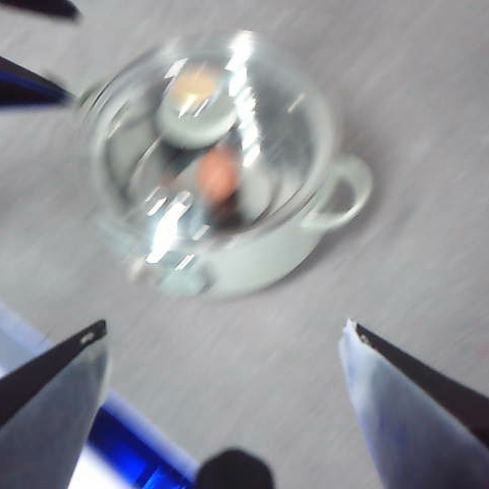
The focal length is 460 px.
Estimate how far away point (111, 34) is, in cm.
70.4
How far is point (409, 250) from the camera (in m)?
0.50
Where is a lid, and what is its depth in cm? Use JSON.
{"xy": [215, 134], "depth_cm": 38.4}
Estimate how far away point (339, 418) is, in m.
0.43
